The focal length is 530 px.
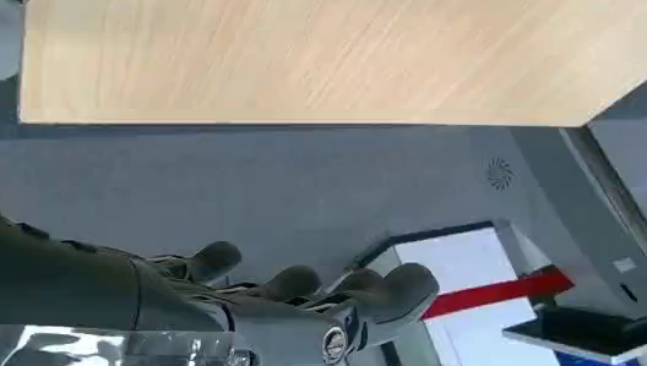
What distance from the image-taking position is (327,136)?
199.6 centimetres

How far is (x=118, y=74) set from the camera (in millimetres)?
310

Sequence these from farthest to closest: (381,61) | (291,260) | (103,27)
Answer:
(291,260) → (381,61) → (103,27)

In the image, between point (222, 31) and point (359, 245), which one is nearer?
point (222, 31)

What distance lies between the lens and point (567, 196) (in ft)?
4.68

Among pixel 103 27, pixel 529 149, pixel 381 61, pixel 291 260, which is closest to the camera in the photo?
pixel 103 27

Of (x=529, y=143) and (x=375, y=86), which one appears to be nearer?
(x=375, y=86)

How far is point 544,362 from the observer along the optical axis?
11.377ft

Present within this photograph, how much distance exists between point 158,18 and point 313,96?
0.16m

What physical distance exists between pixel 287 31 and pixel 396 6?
76 millimetres

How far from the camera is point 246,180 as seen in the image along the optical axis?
211.7 centimetres

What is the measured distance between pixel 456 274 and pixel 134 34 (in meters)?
3.31

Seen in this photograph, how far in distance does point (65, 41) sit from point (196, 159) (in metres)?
1.62

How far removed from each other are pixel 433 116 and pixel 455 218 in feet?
9.76

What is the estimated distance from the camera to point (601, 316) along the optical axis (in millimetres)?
1289

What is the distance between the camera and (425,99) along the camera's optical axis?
19.23 inches

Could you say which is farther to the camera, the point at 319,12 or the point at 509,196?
the point at 509,196

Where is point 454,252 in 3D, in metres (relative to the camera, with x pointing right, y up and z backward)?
(0.835, -0.445, -3.471)

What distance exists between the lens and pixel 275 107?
0.41 m

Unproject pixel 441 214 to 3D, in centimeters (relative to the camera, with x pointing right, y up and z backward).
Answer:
(71.4, -18.9, -326.6)

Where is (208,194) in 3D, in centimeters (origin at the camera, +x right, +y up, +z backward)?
(-46.1, -4.2, -211.9)

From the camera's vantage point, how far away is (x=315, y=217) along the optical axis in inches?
105.70

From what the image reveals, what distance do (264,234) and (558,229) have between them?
1.59m
